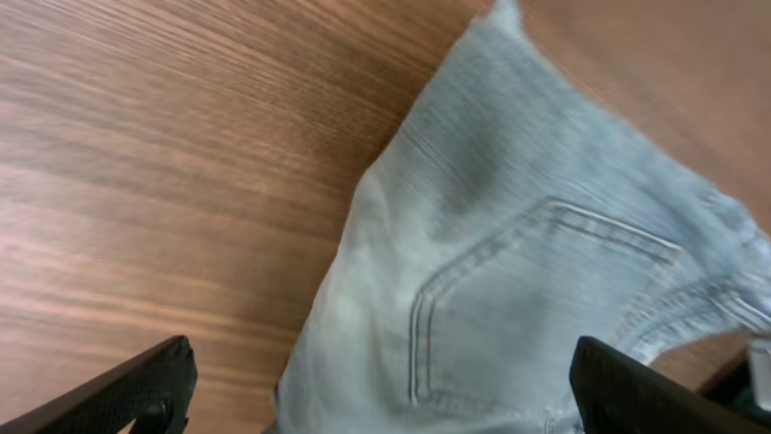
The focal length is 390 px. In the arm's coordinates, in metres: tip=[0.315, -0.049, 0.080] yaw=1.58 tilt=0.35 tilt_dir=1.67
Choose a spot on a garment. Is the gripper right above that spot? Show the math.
Garment: pixel (536, 235)
Spot straight below the gripper: (313, 209)
Offset right in the image ≈ 0.131 m
Offset up in the image ≈ -0.034 m
Image right, in the arm's axes = (cos(yaw), sin(yaw)) = (cos(1.58), sin(1.58)) = (-0.009, 1.000)
Image up, in the arm's axes = (-sin(yaw), cos(yaw)) = (-1.000, -0.009)
Move = offset right × image right + offset up × image up = 0.131 × (-0.009, 1.000) + (-0.034) × (-1.000, -0.009) = (0.033, 0.131) m
Target = tip + move = (0.315, -0.049) + (0.033, 0.131) = (0.348, 0.082) m
Distance to move = √(0.033² + 0.131²) = 0.135 m
Lined up (within 0.02 m)? 0.135 ≥ 0.02, so no
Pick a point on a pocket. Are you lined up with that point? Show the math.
Pocket: pixel (542, 288)
Spot straight below the gripper: (313, 209)
Offset right in the image ≈ 0.144 m
Offset up in the image ≈ -0.075 m
Image right, in the arm's axes = (cos(yaw), sin(yaw)) = (cos(1.58), sin(1.58)) = (-0.009, 1.000)
Image up, in the arm's axes = (-sin(yaw), cos(yaw)) = (-1.000, -0.009)
Move = offset right × image right + offset up × image up = 0.144 × (-0.009, 1.000) + (-0.075) × (-1.000, -0.009) = (0.074, 0.145) m
Target = tip + move = (0.315, -0.049) + (0.074, 0.145) = (0.389, 0.096) m
Distance to move = √(0.074² + 0.145²) = 0.163 m
Lined up (within 0.02 m)? 0.163 ≥ 0.02, so no
